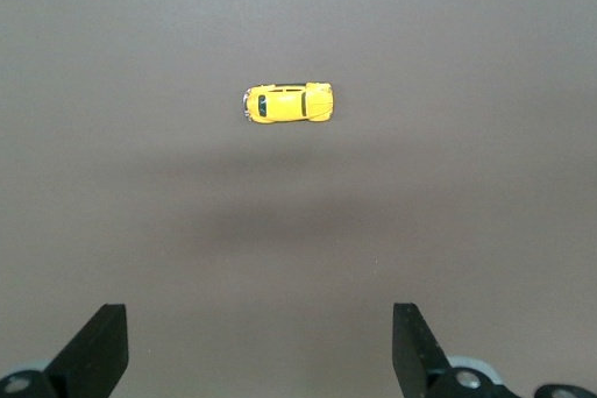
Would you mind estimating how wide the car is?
Approx. 4.5 centimetres.
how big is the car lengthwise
Approx. 10.8 centimetres.
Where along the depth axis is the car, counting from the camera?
Approx. 53.2 centimetres.
